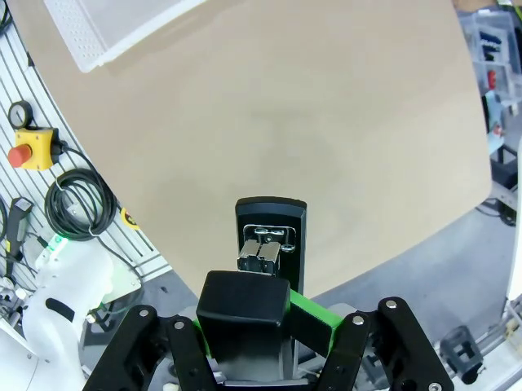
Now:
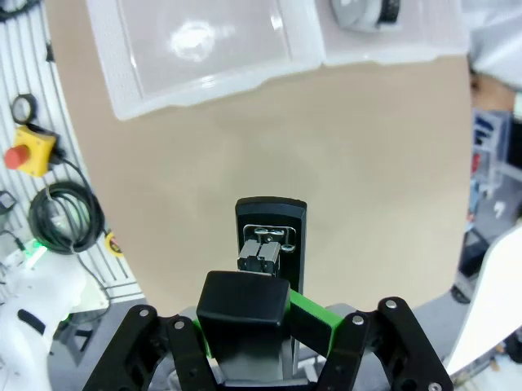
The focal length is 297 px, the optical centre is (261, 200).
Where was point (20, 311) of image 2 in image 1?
[48, 300]
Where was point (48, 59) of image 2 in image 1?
[30, 65]
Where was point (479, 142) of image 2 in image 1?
[491, 58]
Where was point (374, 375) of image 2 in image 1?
[440, 323]
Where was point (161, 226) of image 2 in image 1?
[157, 175]
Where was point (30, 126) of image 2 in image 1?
[28, 128]
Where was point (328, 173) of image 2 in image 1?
[310, 79]
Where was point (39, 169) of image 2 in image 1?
[43, 162]
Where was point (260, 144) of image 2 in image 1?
[231, 66]
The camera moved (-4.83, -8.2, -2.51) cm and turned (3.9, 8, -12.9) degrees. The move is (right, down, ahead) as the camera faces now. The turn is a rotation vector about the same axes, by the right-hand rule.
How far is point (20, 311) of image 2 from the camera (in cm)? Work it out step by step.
Match in image 1: (48, 300)
Lens distortion: too large to triangulate
Depth ≈ 34.7 cm
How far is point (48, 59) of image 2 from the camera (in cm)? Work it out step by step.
Match in image 1: (30, 65)
Lens distortion: too large to triangulate
Depth ≈ 37.7 cm
